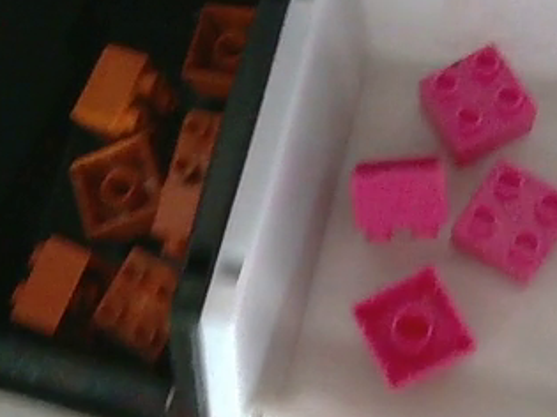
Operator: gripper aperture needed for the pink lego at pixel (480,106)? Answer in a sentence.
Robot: To grasp the pink lego at pixel (480,106), the gripper must open about 1.3 inches.
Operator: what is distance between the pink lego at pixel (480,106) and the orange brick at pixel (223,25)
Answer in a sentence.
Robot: The distance of the pink lego at pixel (480,106) from the orange brick at pixel (223,25) is about 4.2 inches.
